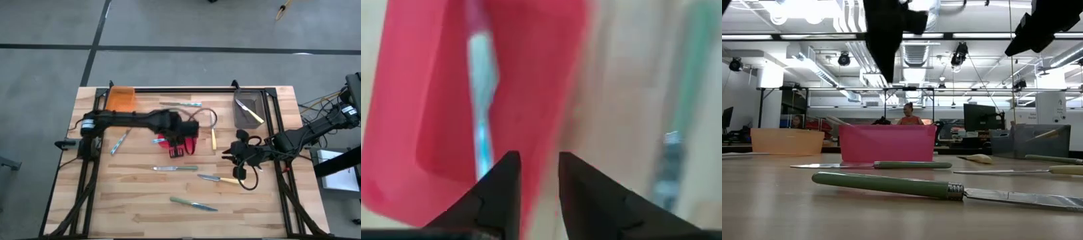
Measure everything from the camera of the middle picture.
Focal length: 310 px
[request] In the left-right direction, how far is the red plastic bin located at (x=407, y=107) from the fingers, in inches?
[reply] 3.9 inches left
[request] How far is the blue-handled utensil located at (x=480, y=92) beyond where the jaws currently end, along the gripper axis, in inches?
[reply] 5.3 inches
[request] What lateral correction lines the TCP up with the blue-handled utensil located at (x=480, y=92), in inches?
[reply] 1.3 inches left
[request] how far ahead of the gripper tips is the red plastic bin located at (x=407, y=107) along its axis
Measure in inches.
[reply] 6.2 inches
